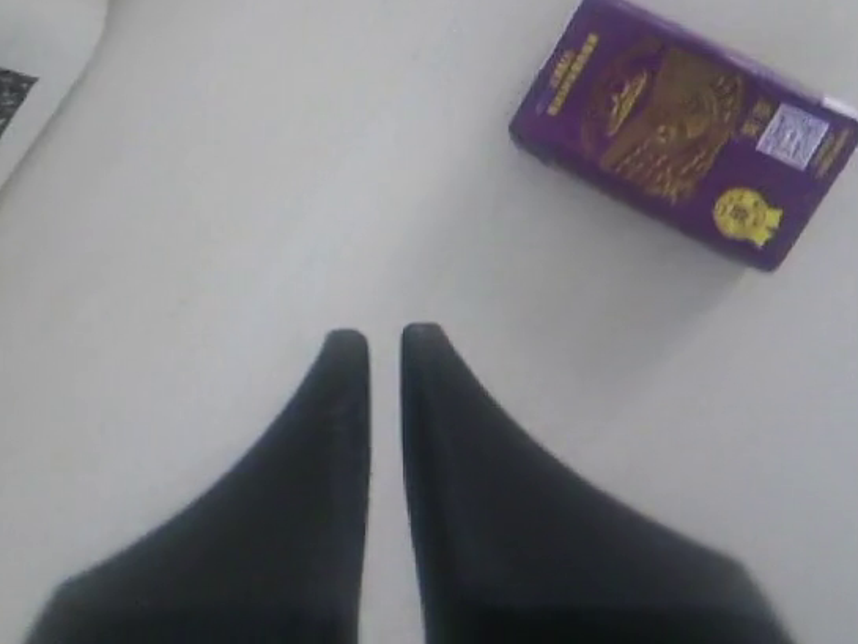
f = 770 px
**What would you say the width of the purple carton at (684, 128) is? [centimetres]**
4.8 cm

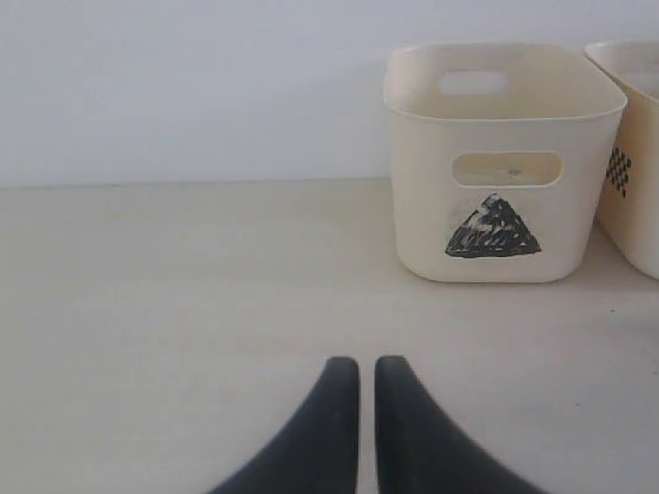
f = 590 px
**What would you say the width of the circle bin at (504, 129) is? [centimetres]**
15.8 cm

